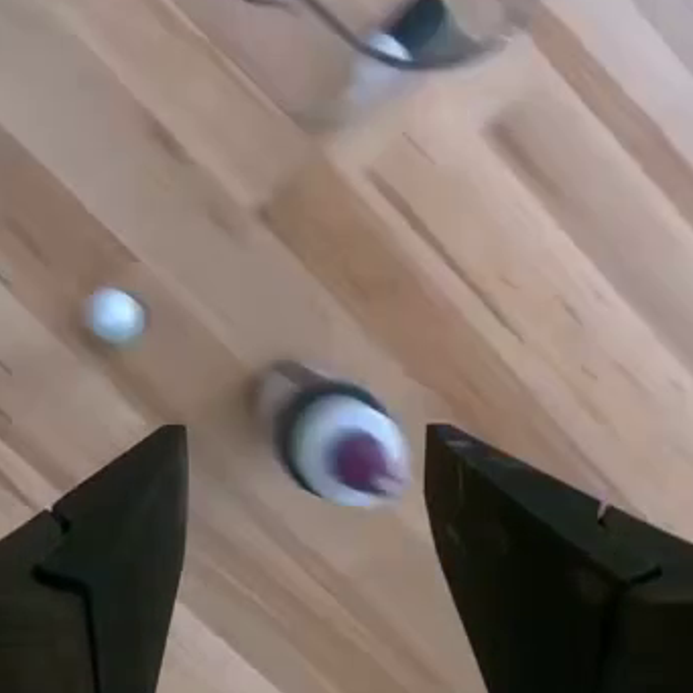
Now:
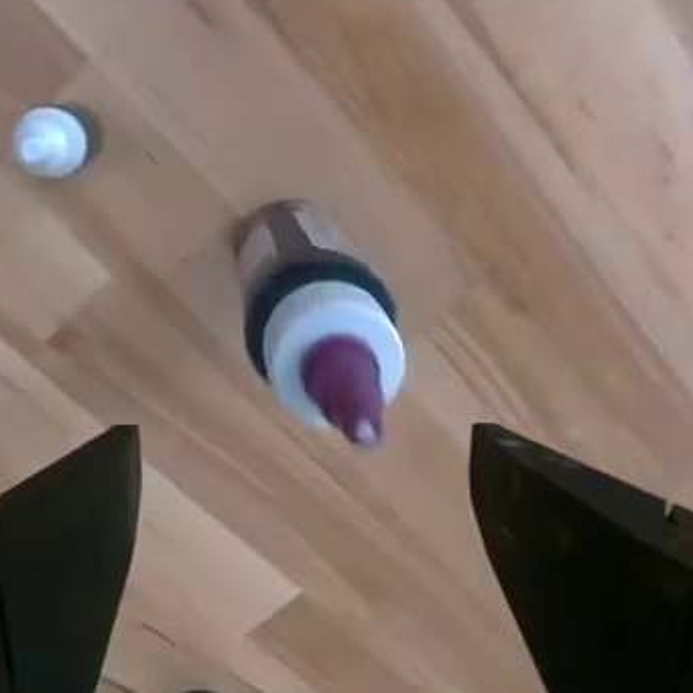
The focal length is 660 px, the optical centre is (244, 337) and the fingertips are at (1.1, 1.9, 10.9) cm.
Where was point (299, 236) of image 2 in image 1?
[310, 374]
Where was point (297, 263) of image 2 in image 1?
[314, 386]
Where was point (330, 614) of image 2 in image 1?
out of view
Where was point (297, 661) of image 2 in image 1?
out of view
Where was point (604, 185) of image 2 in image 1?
[531, 336]
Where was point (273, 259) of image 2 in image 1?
[292, 390]
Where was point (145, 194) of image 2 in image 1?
[176, 358]
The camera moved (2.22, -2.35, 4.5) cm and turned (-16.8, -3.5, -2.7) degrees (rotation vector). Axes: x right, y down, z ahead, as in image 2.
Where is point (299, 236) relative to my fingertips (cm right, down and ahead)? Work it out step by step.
In image 1: (310, 374)
Lens distortion: small
Corrected for the turn = (310, 374) rotated by (16.8, 3.5, 2.7) degrees = (356, 181)
Shift in x = 356 − 299 = 57 px
Pixels from centre = 356 − 244 = 112 px
Depth = (focal length × move right − pixels from centre × move ahead) / shift = (660 × 2.22 − 112 × 4.5) / 57 = (1465.2 − 504) / 57 = 961.2 / 57 = 16.9 cm
Right of the camera = (x − centre x) × depth / focal length = (299 − 244) × 16.9 / 660 = 1.4 cm
Down from the camera = (y − centre y) × depth / focal length = (236 − 337) × 16.9 / 660 = -2.6 cm
Offset = (right, down, depth) − fingertips = (1.4, -2.6, 16.9) − (1.1, 1.9, 10.9) = (0.3, -4.5, 6.0) cm
If I closed now, would that point be between the fingertips? no
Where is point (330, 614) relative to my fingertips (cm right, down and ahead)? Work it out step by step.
In image 1: out of view, so can't triangulate
Estimated depth ≈ 27.2 cm
Right of the camera = (x − centre x) × depth / focal length = (330 − 244) × 27.2 / 660 = 3.5 cm
Down from the camera = (y − centre y) × depth / focal length = (614 − 337) × 27.2 / 660 = 11.4 cm
Offset = (right, down, depth) − fingertips = (3.5, 11.4, 27.2) − (1.1, 1.9, 10.9) = (2.4, 9.5, 16.3) cm
If I closed now, would that point be between the fingertips? no
